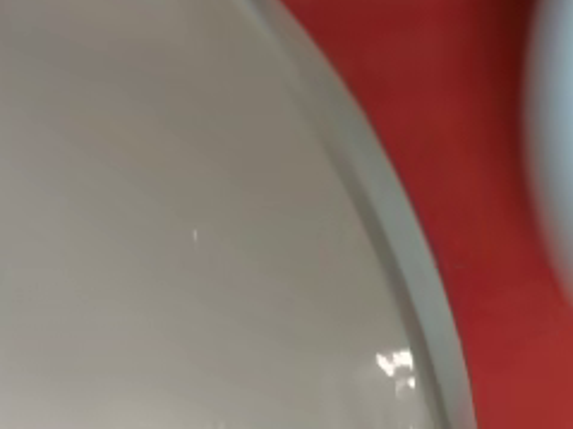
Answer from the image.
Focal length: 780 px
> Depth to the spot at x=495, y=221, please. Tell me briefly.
20.4 cm, roughly.
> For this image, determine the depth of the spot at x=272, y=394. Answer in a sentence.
It's roughly 11.6 cm from the lens.
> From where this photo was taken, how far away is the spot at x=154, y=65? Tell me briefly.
Roughly 11.0 cm.
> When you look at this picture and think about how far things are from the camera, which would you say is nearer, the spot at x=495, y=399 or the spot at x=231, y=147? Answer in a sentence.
The spot at x=231, y=147 is nearer the lens.
